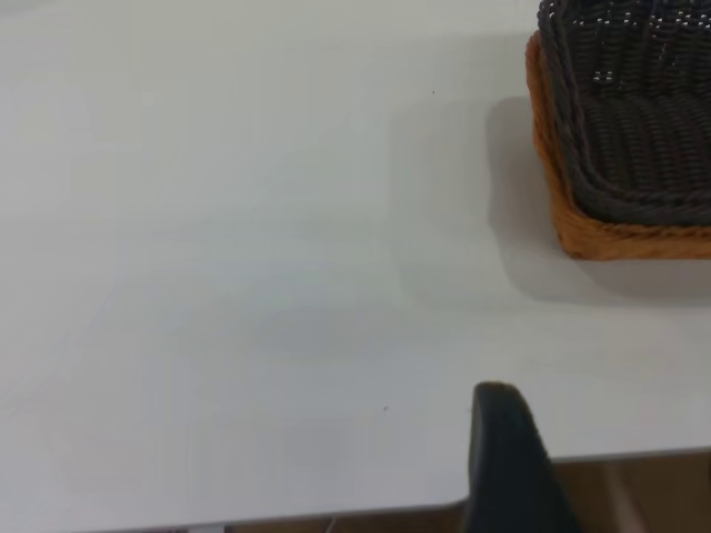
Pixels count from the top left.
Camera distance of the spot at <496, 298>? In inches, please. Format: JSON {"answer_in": 20.5}
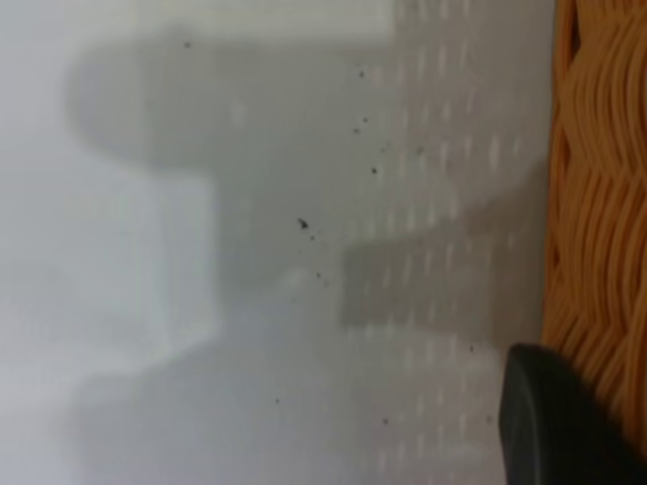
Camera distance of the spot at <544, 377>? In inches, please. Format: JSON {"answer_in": 4.4}
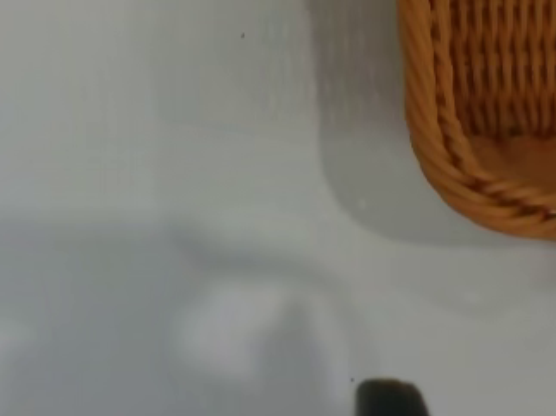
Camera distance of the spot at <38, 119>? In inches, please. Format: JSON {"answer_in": 15.0}
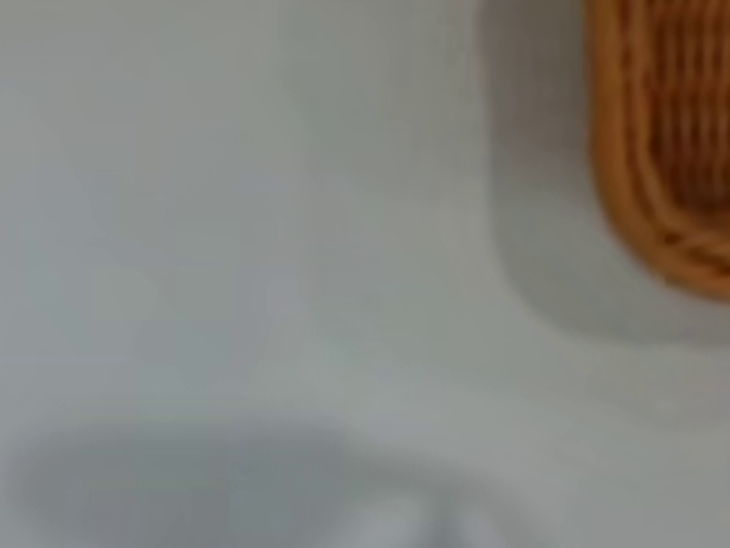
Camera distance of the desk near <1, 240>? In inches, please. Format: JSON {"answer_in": 16.3}
